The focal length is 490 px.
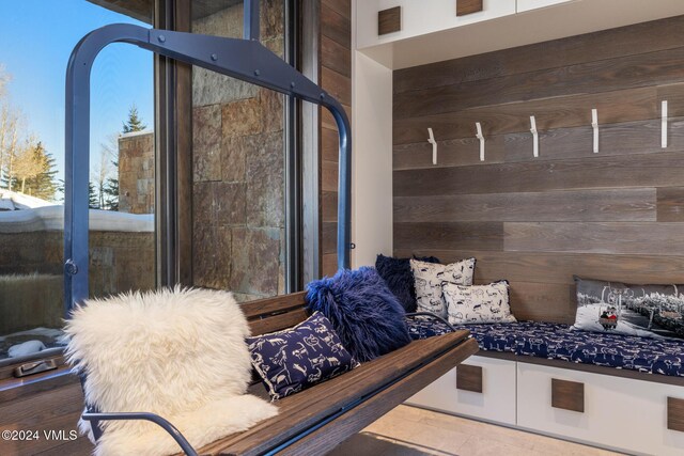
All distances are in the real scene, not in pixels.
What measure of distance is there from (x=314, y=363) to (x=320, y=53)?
185 centimetres

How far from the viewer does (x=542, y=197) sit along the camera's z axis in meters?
3.03

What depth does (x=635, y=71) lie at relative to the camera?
2779 millimetres

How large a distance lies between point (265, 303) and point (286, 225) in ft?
3.32

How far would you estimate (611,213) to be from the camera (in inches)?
112

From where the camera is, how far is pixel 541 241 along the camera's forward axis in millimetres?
3029

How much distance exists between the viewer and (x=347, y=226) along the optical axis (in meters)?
2.22

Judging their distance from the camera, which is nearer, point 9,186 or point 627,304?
point 9,186

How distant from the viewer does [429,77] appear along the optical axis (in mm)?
3408

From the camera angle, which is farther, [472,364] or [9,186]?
[472,364]

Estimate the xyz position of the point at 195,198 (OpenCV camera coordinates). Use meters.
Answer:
(-0.65, -0.13, 2.18)

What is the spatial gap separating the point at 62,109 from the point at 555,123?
2.62 m

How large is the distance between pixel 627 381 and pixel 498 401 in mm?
623

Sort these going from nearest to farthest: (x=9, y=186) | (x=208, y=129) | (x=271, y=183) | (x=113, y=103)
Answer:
(x=9, y=186), (x=113, y=103), (x=208, y=129), (x=271, y=183)

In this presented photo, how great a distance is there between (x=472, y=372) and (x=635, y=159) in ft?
4.95

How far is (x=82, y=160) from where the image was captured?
124 centimetres

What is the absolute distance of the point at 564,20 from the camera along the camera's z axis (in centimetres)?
273

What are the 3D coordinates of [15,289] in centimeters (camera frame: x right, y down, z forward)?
(-107, 20, 162)

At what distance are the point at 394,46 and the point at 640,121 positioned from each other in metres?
1.49

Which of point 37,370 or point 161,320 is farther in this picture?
point 37,370

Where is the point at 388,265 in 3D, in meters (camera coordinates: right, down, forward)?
(0.31, 0.25, 3.25)

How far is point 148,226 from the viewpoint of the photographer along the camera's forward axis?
2008 mm

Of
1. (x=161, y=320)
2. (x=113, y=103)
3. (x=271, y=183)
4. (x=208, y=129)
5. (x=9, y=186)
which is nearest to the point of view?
(x=161, y=320)
